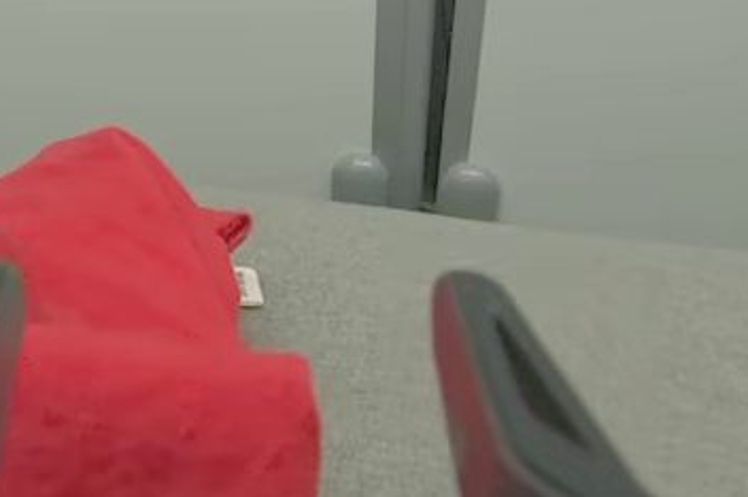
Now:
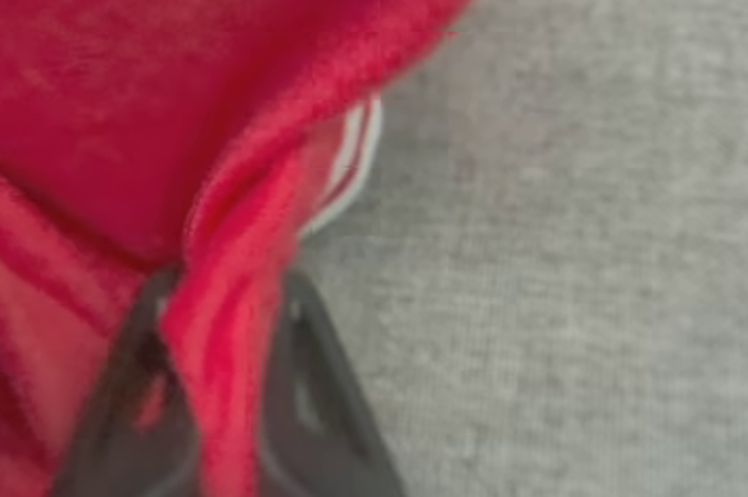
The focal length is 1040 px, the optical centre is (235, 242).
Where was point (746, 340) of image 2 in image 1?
out of view
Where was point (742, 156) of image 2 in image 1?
out of view
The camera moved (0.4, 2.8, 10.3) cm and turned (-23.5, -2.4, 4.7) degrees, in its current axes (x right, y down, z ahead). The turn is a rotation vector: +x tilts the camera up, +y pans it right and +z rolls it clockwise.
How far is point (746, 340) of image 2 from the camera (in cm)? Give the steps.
Same point in image 1: out of view, so can't triangulate
Depth ≈ 9.1 cm
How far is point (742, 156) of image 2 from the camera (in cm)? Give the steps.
Same point in image 1: out of view, so can't triangulate
Depth ≈ 10.1 cm
